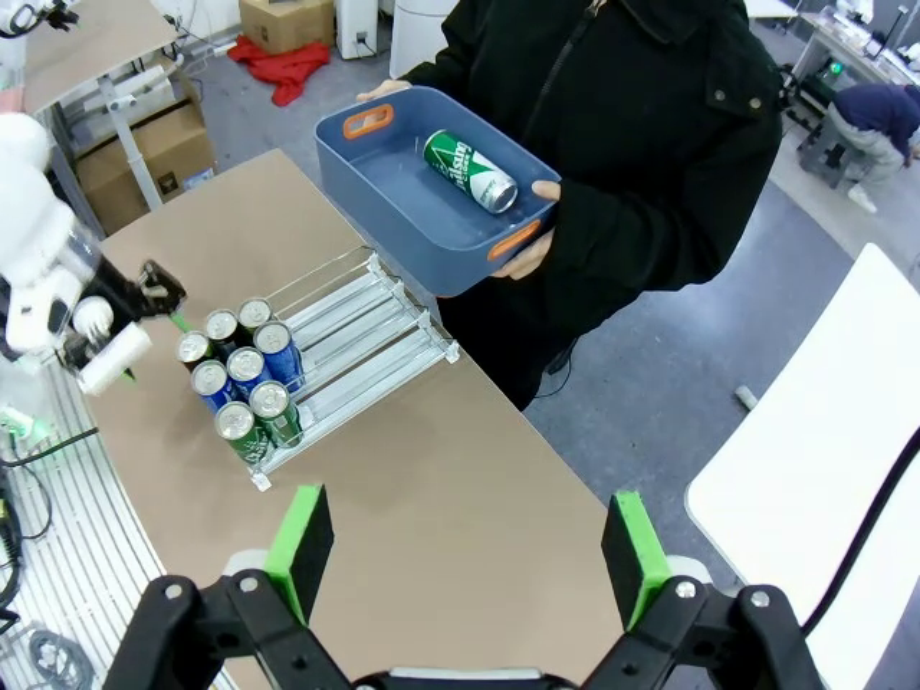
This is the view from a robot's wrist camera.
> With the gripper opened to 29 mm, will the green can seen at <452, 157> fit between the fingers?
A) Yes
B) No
B)
